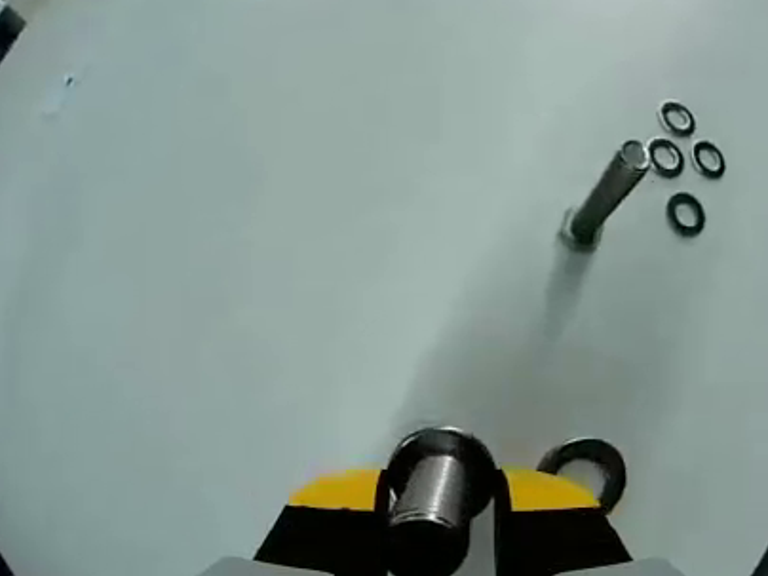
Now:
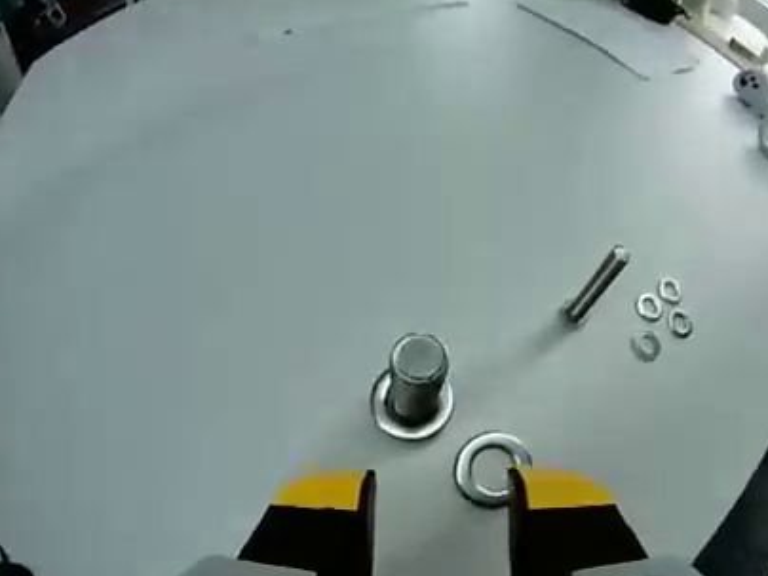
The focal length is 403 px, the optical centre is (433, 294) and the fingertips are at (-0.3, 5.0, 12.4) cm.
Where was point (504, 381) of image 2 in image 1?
[538, 364]
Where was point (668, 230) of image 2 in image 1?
[628, 34]
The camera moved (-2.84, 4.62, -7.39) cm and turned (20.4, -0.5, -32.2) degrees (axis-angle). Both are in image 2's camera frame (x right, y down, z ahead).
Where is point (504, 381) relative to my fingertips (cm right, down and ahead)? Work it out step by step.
Match in image 1: (538, 364)
Lens distortion: small
Without the rotation = (538, 364) rotated by (-20.4, 0.5, 32.2) degrees = (453, 579)
Shift in y = 579 - 381 = 198 px
Pixels from centre = 579 - 294 = 285 px
Depth = (focal length × move down - pixels from centre × move ahead) / shift = (403 × 4.62 - 285 × (-7.39)) / 198 = (1861.86 - (-2106.15)) / 198 = 3968.01 / 198 = 20.0 cm
Right of the camera ≈ 3.6 cm
Down from the camera ≈ 4.5 cm
From the fingertips = (right, down, depth) - fingertips = (3.6, 4.5, 20.0) - (-0.3, 5.0, 12.4) = (3.9, -0.5, 7.6) cm
Between the fingers? no
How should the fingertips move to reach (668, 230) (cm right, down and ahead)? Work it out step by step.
Match in image 1: (628, 34)
Lens distortion: too large to triangulate
Depth ≈ 26.1 cm
Right of the camera ≈ 17.5 cm
Down from the camera ≈ -4.7 cm
From the fingertips = (right, down, depth) - fingertips = (17.5, -4.7, 26.1) - (-0.3, 5.0, 12.4) = (17.8, -9.7, 13.7) cm
Between the fingers? no
